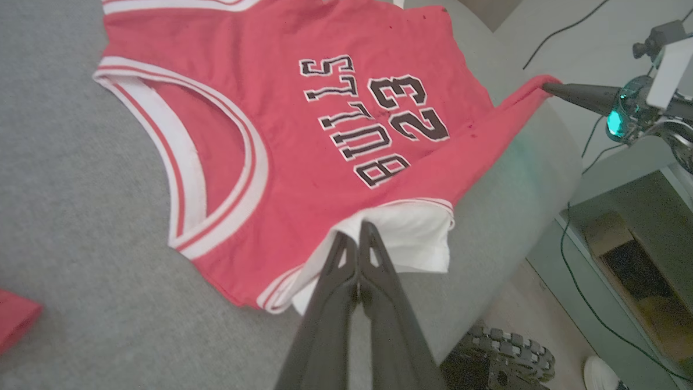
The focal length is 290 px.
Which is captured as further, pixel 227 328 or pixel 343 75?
pixel 343 75

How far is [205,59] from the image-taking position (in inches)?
9.39

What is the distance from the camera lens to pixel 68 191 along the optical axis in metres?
0.17

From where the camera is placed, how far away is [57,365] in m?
0.13

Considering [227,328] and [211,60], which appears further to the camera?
[211,60]

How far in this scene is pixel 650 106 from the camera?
0.26 metres

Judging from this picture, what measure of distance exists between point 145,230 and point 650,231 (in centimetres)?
104.6

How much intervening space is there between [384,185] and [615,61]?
34.49 inches

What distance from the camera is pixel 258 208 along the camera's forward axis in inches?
8.10

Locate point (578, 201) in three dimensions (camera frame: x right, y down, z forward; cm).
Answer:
(59.0, 1.6, 68.9)

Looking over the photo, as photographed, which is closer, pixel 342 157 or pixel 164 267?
pixel 164 267

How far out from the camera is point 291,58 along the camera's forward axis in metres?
0.28

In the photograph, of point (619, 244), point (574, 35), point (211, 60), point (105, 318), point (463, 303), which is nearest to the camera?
point (105, 318)

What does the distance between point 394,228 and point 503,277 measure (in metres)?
0.27

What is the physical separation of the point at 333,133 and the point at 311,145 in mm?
27

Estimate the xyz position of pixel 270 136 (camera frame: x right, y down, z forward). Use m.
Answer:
(-0.061, -0.047, 0.233)

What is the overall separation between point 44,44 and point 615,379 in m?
1.26

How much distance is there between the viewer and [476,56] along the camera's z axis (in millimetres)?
481

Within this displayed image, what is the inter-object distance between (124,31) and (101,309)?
0.21 metres

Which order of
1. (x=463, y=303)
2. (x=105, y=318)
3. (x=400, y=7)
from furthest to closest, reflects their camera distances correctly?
(x=400, y=7) → (x=463, y=303) → (x=105, y=318)

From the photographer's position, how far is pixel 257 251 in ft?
0.64

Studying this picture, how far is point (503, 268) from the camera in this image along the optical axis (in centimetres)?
32.5

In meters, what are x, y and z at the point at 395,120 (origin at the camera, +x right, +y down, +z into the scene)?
(0.052, -0.079, 0.303)
